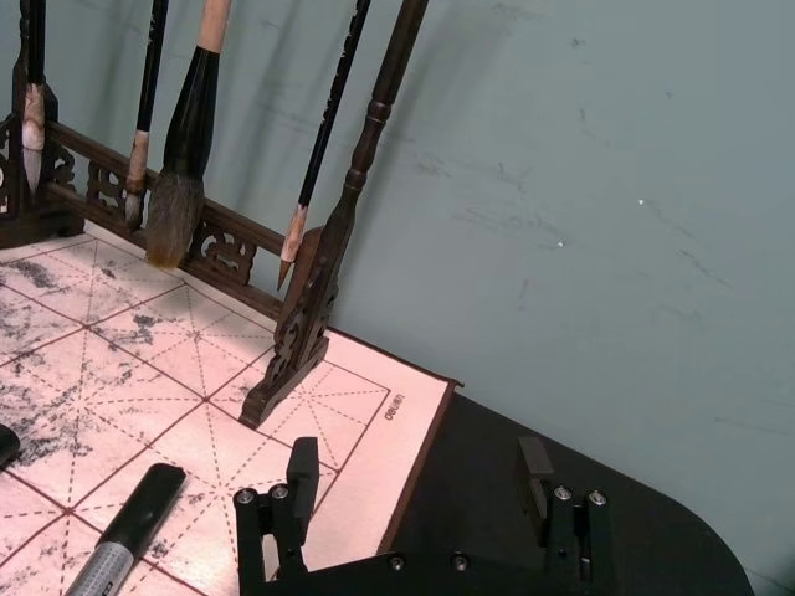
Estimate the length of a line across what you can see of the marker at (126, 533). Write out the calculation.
Physical size ≈ 2.0 cm
Opposite edges: (109, 522), (147, 547)
Size in pixels = √((147 − 109)² + (547 − 522)²) = 45 px
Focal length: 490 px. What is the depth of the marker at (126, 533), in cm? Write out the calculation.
Distance from the camera = focal length × physical size ÷ size in pixels = 490 × 2.0 ÷ 45 = 21.8 cm
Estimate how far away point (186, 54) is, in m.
0.412
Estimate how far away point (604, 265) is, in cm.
37.3
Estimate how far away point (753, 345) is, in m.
0.362
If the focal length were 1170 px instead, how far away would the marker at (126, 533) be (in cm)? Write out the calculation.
Distance from the camera = focal length × physical size ÷ size in pixels = 1170 × 2.0 ÷ 45 = 52.0 cm
